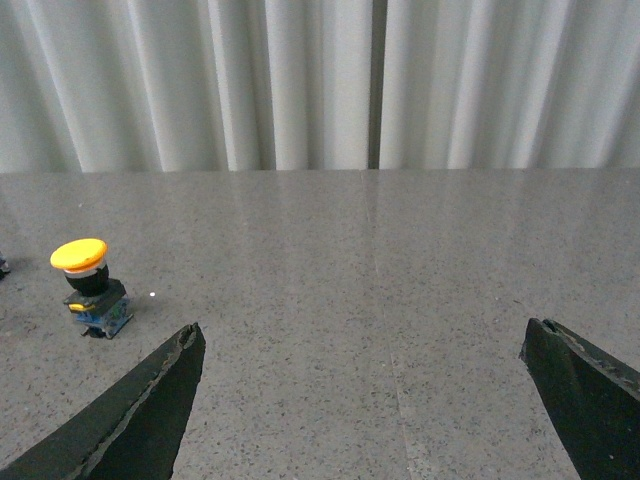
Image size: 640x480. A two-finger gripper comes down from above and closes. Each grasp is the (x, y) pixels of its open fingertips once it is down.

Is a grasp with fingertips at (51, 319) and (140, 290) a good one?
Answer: No

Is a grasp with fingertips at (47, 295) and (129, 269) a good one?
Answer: Yes

